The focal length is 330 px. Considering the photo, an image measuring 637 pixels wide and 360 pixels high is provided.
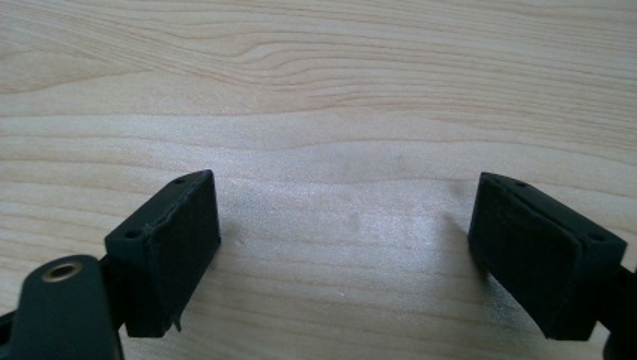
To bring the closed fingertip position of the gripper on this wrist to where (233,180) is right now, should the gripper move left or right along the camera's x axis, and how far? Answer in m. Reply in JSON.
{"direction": "left", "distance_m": 0.038}

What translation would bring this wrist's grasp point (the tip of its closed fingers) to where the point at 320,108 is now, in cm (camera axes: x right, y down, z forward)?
(-0.8, -3.4, 1.3)

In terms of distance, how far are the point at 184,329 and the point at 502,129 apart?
0.13m

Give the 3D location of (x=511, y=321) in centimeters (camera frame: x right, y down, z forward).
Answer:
(5.6, 4.1, 9.3)

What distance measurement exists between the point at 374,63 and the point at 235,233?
8.8cm

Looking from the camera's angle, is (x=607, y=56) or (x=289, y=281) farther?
(x=607, y=56)

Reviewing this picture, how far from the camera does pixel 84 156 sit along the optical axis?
0.377 ft

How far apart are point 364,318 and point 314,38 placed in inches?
4.48

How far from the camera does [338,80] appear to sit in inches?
5.19

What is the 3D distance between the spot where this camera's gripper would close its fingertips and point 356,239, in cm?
1.6

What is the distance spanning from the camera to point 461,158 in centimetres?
11.6

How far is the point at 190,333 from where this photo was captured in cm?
9.1

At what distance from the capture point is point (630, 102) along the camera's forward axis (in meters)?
0.13

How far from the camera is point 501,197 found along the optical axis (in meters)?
0.08

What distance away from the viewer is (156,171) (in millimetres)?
113

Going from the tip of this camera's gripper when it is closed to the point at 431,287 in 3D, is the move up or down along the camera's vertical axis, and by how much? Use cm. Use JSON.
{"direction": "down", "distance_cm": 2.6}

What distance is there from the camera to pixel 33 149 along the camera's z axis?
0.12m

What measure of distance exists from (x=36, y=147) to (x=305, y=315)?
112 mm

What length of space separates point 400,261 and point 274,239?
40 millimetres

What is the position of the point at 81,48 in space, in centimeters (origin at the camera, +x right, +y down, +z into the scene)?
(-10.1, -5.6, 13.8)

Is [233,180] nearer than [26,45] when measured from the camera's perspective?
Yes

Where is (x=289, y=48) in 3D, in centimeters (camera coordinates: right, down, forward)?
(-1.2, -5.6, 13.9)

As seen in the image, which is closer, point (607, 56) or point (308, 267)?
point (308, 267)

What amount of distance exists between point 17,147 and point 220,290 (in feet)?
0.30

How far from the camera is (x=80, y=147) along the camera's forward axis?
11.7 cm
